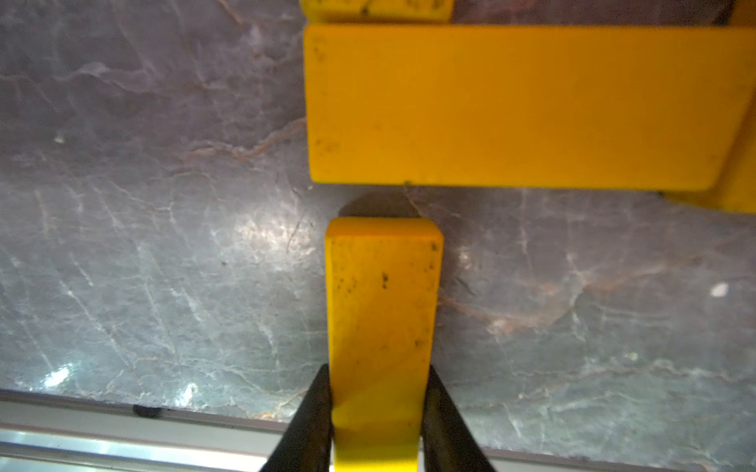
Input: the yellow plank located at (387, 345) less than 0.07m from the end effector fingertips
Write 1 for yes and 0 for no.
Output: 1
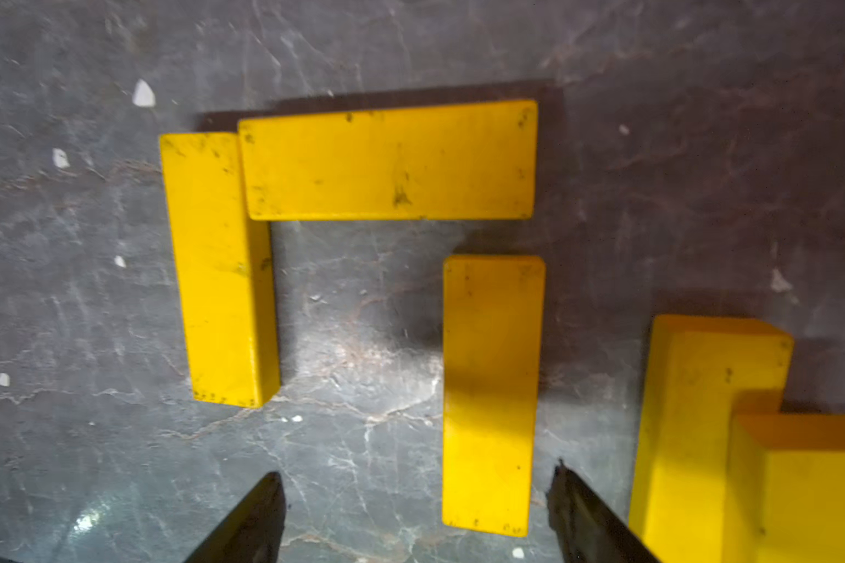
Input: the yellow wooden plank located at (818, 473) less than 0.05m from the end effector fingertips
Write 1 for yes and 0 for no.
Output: 0
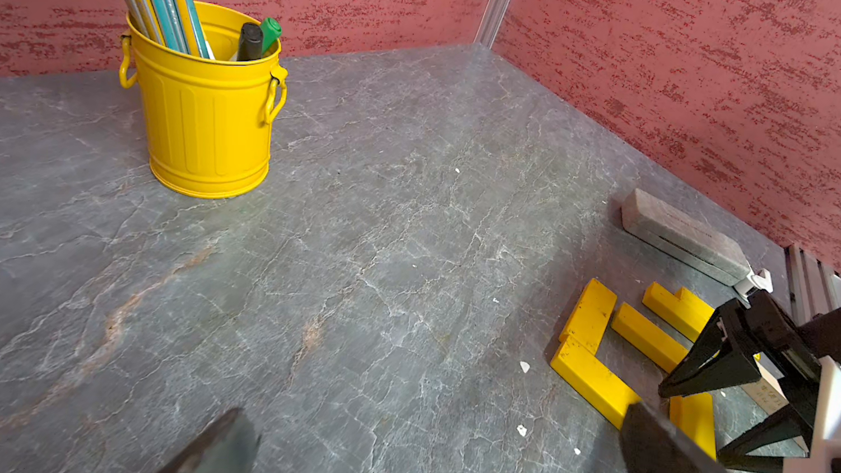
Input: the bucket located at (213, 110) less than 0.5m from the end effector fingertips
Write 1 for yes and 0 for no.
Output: 1
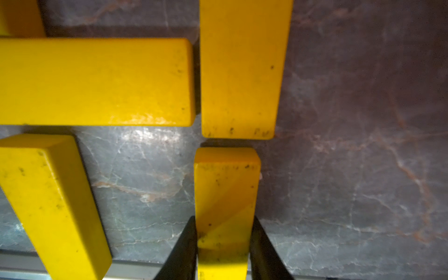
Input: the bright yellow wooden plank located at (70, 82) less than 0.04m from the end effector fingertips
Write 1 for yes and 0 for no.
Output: 0
